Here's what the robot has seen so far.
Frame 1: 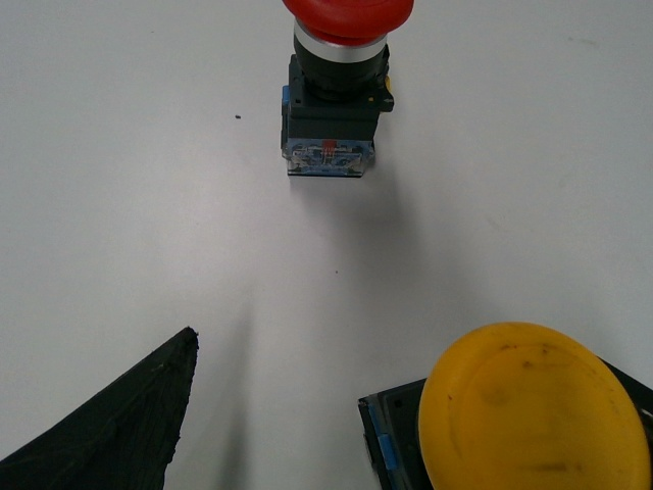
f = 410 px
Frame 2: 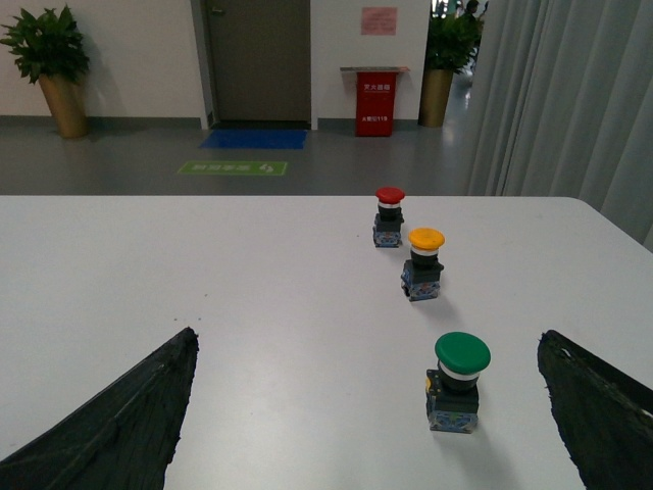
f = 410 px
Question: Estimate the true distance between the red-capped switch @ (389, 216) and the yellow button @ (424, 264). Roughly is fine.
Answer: about 5 in

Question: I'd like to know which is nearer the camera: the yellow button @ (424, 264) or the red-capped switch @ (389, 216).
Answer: the yellow button

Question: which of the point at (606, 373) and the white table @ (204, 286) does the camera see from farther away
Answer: the white table @ (204, 286)

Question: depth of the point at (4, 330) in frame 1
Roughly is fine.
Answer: about 5 in

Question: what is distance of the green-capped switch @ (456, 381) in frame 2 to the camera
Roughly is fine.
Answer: about 11 in

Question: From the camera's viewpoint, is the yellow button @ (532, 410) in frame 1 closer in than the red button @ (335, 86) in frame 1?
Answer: yes

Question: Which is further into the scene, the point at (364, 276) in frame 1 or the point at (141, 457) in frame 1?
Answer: the point at (364, 276) in frame 1

